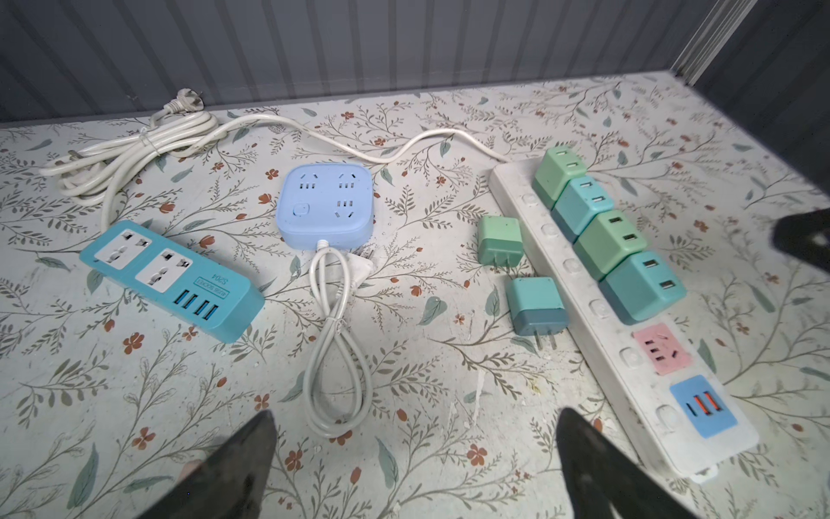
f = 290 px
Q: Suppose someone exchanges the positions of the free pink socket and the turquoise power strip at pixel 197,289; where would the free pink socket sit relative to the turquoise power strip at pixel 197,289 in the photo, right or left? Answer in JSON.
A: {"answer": "left"}
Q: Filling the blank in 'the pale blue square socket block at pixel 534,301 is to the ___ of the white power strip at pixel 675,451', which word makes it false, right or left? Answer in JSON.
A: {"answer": "right"}
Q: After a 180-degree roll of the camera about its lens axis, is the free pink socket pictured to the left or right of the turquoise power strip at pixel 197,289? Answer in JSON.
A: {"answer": "left"}
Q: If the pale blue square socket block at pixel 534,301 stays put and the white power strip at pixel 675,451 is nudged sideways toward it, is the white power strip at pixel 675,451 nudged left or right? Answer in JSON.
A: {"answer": "left"}
